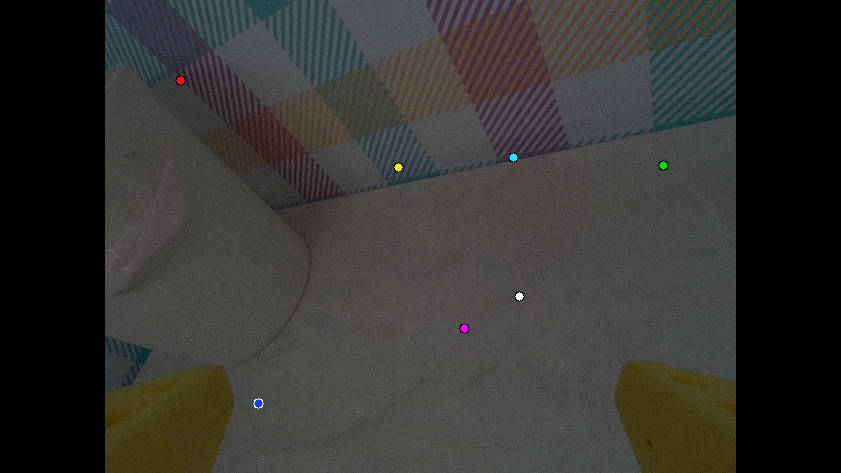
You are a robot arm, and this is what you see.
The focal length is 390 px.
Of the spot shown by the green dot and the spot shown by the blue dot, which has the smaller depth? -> the spot shown by the green dot
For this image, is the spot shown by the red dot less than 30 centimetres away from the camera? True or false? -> false
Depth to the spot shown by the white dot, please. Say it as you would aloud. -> thirty-seven centimetres
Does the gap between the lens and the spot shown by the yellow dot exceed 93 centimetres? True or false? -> false
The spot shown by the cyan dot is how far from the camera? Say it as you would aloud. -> forty-nine centimetres
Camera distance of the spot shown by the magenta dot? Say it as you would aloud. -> thirty-eight centimetres
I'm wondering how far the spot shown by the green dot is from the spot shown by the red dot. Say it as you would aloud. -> fifty-nine centimetres
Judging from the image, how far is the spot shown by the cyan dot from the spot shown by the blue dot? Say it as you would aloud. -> forty-three centimetres
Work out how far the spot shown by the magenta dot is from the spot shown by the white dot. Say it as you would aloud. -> six centimetres
